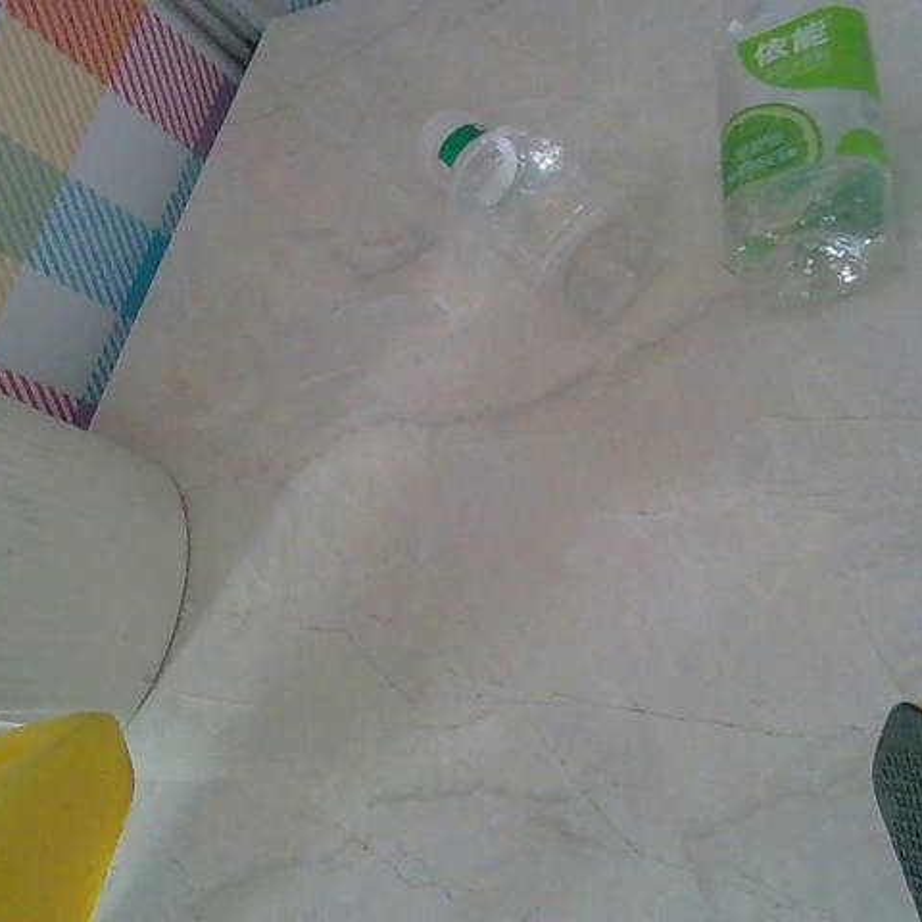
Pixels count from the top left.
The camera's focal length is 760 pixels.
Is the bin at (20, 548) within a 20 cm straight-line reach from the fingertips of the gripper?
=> no
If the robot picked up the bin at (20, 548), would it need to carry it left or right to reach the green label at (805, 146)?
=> right
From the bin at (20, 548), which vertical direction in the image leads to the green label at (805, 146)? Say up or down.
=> up
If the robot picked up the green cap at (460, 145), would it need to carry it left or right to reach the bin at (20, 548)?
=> left
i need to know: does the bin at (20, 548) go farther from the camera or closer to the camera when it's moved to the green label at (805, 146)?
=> closer
